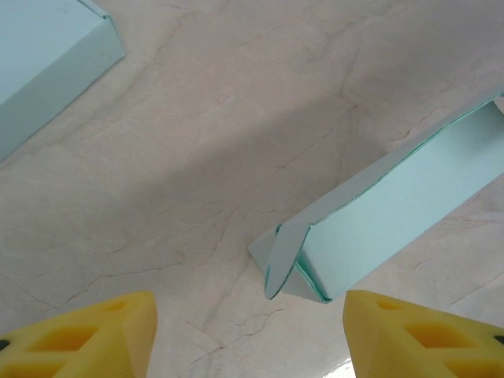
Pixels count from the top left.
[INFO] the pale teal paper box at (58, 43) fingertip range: 24.6 cm.
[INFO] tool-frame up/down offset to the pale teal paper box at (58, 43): Up 7.0 cm.
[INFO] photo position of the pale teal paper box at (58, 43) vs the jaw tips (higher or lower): Higher.
